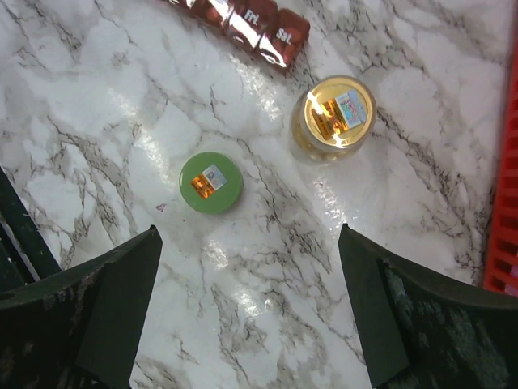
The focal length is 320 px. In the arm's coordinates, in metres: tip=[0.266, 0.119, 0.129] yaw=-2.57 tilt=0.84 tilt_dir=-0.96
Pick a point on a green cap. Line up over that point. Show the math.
Green cap: pixel (211, 178)
Where the gripper would land: (260, 214)
Error right in the picture ≈ -0.037 m
Error up in the picture ≈ 0.031 m
Picture right, in the arm's axes = (cos(yaw), sin(yaw)) = (cos(-2.57), sin(-2.57)) = (-0.841, -0.541)
Picture up, in the arm's axes = (-sin(yaw), cos(yaw)) = (0.541, -0.841)
Move = error right × picture right + error up × picture up = -0.037 × (-0.841, -0.541) + 0.031 × (0.541, -0.841) = (0.048, -0.006) m
New position = tip + move = (0.266, 0.119) + (0.048, -0.006) = (0.314, 0.113) m
Distance to move = √(0.048² + (-0.006)²) = 0.048 m
Lined up before moving (within 0.02 m)? 0.048 ≥ 0.02, so no
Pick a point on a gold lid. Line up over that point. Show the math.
Gold lid: pixel (335, 87)
Where the gripper would land: (260, 214)
Error right in the picture ≈ 0.046 m
Error up in the picture ≈ 0.076 m
Picture right, in the arm's axes = (cos(yaw), sin(yaw)) = (cos(-2.57), sin(-2.57)) = (-0.841, -0.541)
Picture up, in the arm's axes = (-sin(yaw), cos(yaw)) = (0.541, -0.841)
Move = error right × picture right + error up × picture up = 0.046 × (-0.841, -0.541) + 0.076 × (0.541, -0.841) = (0.002, -0.089) m
New position = tip + move = (0.266, 0.119) + (0.002, -0.089) = (0.268, 0.030) m
Distance to move = √(0.002² + (-0.089)²) = 0.089 m
Lined up before moving (within 0.02 m)? 0.089 ≥ 0.02, so no
